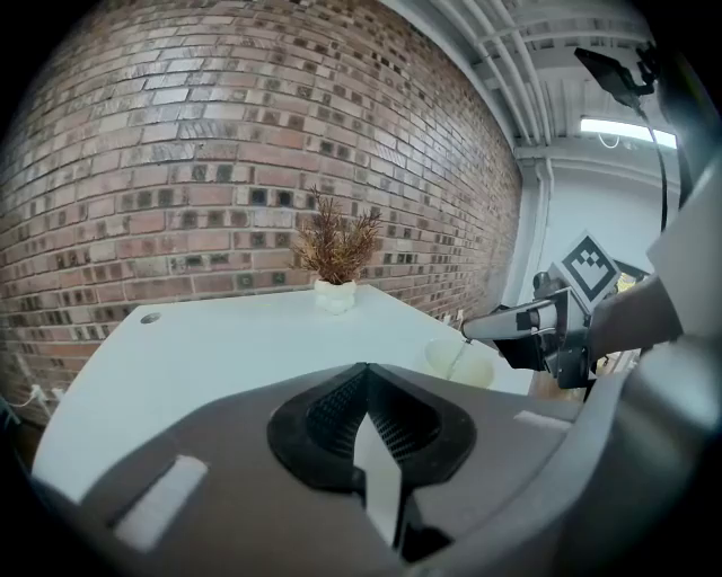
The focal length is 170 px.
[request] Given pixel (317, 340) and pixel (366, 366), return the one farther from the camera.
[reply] Pixel (317, 340) lies farther out.
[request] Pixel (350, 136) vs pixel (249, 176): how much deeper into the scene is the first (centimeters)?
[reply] The gap is 10.7 cm.
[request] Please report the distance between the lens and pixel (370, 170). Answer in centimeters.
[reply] I'd estimate 55.8 cm.
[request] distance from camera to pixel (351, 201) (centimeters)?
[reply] Estimated at 55.7 cm.
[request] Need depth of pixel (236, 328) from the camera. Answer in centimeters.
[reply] It's 30.5 cm away.
